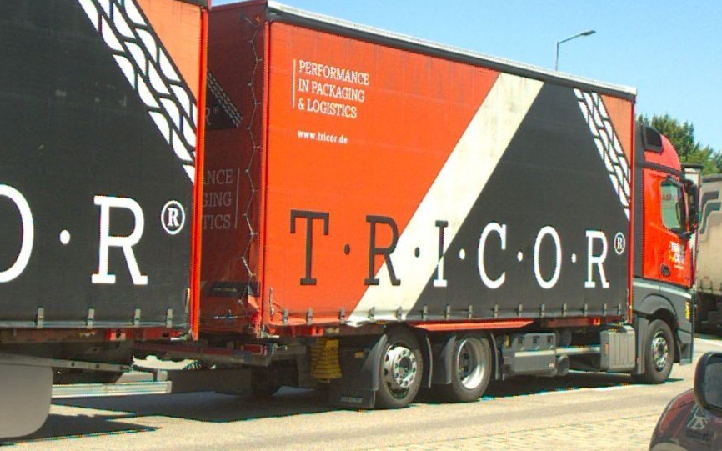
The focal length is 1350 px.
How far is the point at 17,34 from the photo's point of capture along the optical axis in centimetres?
1089

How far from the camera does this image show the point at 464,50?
16.0 meters

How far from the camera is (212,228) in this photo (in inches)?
518

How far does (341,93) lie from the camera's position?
1421 cm

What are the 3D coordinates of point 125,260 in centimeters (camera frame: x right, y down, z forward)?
(-210, 30, 1191)

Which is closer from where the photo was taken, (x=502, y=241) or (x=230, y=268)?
(x=230, y=268)

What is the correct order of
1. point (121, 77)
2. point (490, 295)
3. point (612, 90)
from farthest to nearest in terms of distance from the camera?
1. point (612, 90)
2. point (490, 295)
3. point (121, 77)

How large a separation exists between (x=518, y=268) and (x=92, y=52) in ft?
23.1

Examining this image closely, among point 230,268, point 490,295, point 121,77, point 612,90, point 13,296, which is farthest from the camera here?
point 612,90

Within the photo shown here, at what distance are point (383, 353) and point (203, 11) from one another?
13.3 ft

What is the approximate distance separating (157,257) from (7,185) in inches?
67.7

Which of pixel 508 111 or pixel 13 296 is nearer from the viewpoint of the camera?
pixel 13 296

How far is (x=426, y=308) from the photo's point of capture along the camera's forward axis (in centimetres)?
1528

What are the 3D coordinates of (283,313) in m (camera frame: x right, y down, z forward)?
(-0.77, 0.84, 13.49)

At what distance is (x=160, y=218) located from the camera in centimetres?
1220

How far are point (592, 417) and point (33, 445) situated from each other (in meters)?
6.09

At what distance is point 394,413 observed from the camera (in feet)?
47.2

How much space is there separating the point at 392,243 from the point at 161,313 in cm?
349

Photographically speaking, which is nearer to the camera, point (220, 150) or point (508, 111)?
point (220, 150)

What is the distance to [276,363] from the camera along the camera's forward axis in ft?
49.3

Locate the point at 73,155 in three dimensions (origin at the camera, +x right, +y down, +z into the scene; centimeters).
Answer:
(-244, -57, 1137)

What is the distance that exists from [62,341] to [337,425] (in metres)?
2.99

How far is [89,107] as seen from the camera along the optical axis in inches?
456
